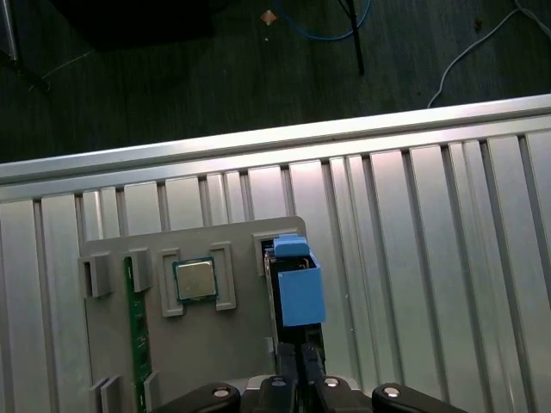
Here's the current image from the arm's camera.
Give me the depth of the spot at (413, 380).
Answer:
That's 314 mm.
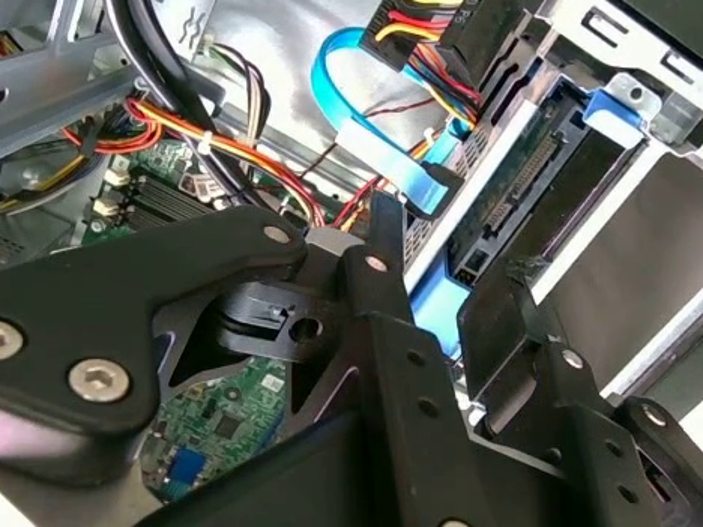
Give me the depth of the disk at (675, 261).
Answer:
That's 232 mm.
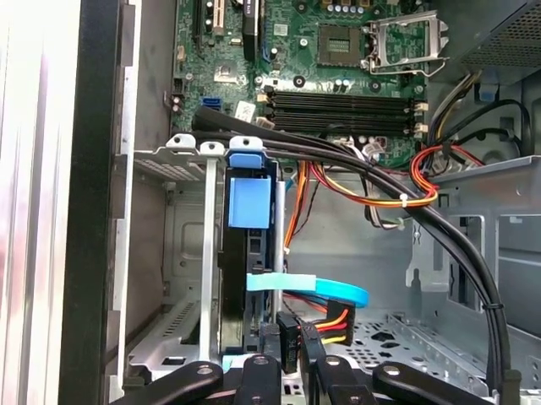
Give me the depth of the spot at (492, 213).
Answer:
That's 229 mm.
